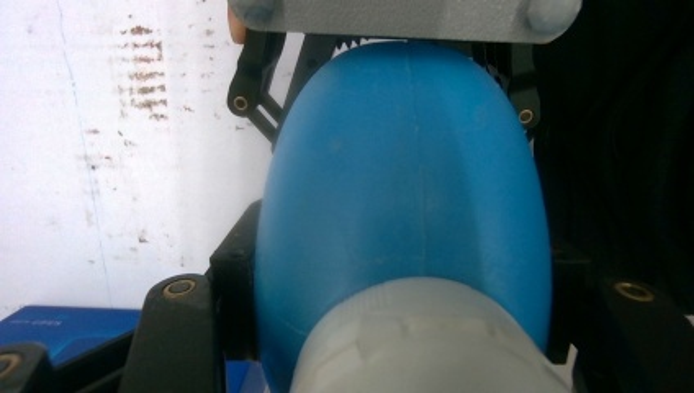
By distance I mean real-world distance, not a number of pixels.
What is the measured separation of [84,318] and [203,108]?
0.786 ft

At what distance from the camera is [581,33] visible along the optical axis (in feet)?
1.17

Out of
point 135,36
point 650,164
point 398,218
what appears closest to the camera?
point 398,218

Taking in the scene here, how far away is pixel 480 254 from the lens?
0.07m

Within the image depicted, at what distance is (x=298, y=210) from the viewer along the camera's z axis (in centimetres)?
7.2

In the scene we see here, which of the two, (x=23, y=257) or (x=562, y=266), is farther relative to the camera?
(x=23, y=257)

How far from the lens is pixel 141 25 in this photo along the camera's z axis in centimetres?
28.7

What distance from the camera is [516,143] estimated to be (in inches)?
3.01

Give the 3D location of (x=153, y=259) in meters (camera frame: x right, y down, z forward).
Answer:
(-0.189, 0.060, 0.343)

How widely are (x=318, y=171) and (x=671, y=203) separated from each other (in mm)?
411

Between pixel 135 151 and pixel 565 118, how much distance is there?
1.485 ft

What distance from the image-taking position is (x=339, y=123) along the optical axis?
0.244 ft

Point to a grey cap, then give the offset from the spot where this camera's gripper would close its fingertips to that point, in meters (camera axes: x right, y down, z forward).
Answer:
(418, 344), offset (0.001, 0.013, -0.063)

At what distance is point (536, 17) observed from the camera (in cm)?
8.6

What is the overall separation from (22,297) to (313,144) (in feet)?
1.45

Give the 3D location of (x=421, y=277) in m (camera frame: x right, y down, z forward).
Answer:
(0.014, 0.015, 0.065)

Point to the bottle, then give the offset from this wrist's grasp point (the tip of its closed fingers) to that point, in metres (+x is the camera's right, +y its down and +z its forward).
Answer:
(401, 182), offset (0.001, -0.010, -0.045)

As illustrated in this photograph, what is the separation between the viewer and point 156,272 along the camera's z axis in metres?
0.35

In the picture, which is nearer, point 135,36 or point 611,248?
point 135,36
